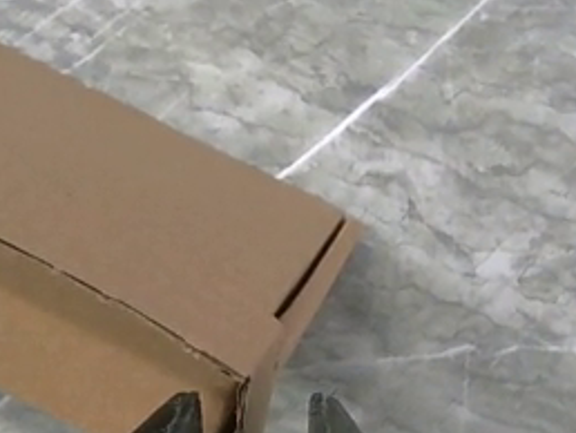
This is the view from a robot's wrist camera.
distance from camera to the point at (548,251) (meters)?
Roughly 0.293 m.

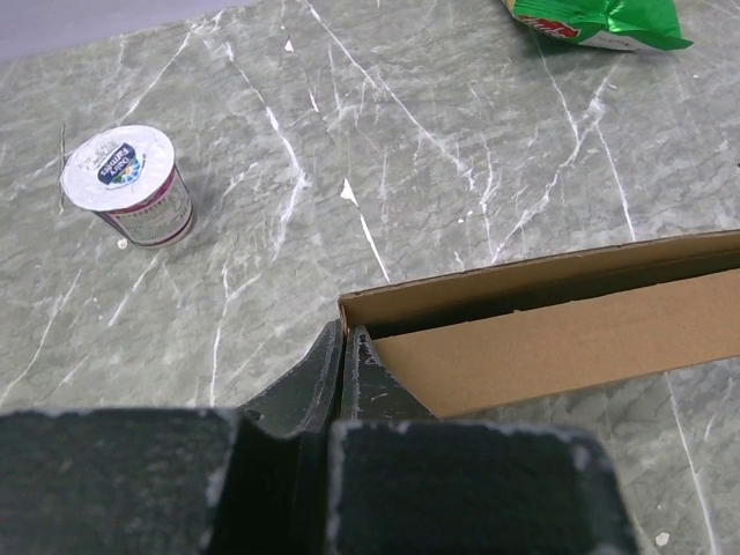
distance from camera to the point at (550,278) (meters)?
Roughly 0.173 m.

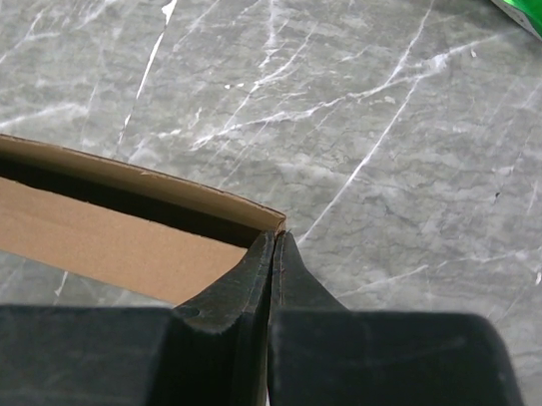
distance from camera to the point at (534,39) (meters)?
Roughly 0.317 m.

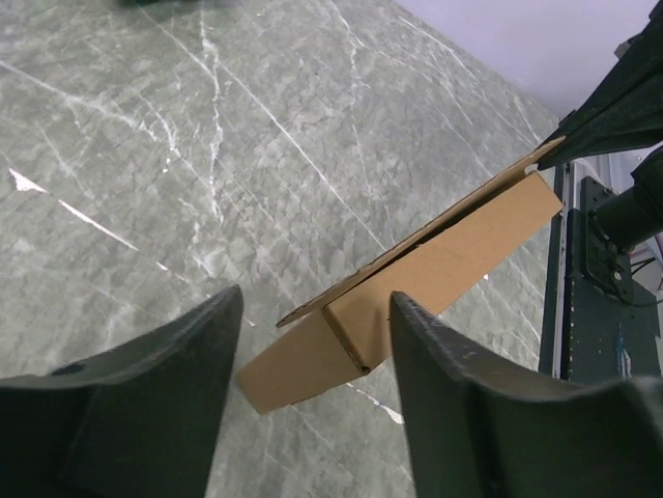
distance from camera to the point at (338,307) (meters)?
Roughly 0.157 m.

